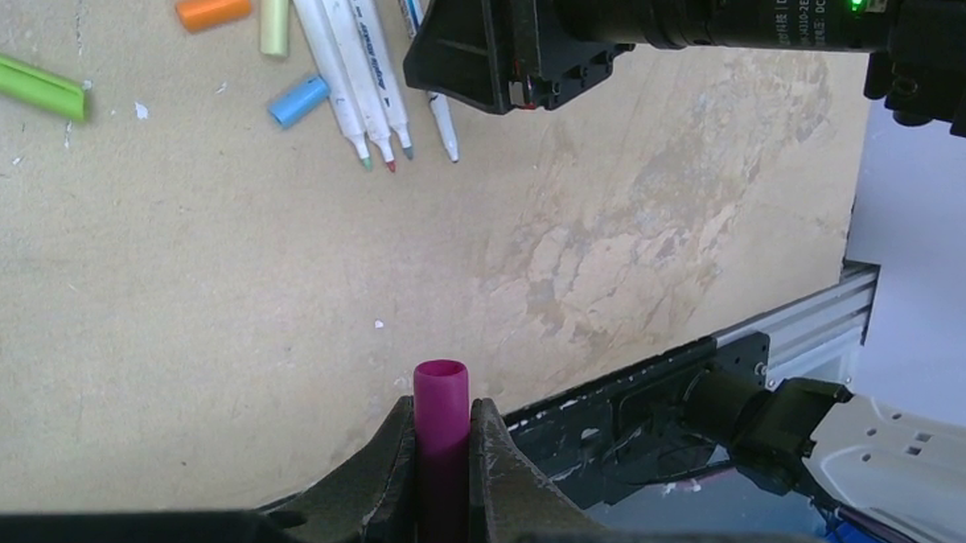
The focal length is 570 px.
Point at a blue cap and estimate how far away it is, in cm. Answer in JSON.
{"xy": [291, 107], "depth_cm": 27.9}
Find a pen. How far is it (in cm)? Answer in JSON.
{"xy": [3, 74], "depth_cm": 22.2}
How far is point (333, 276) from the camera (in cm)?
32.8
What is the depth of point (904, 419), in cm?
36.1
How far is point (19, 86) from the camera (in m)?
0.225
